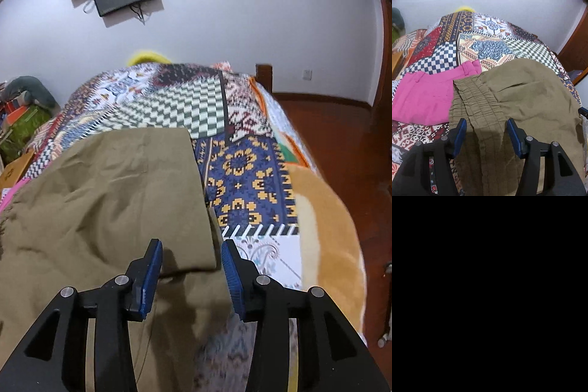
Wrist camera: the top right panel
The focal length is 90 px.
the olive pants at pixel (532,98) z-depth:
16.8 centimeters
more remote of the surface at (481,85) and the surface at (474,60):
the surface at (474,60)
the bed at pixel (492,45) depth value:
25.5 centimeters
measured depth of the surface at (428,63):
23.2 centimeters
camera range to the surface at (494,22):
38.1 centimeters
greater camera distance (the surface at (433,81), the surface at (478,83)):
the surface at (433,81)
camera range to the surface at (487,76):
18.8 centimeters
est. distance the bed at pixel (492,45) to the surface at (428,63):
21.5 centimeters
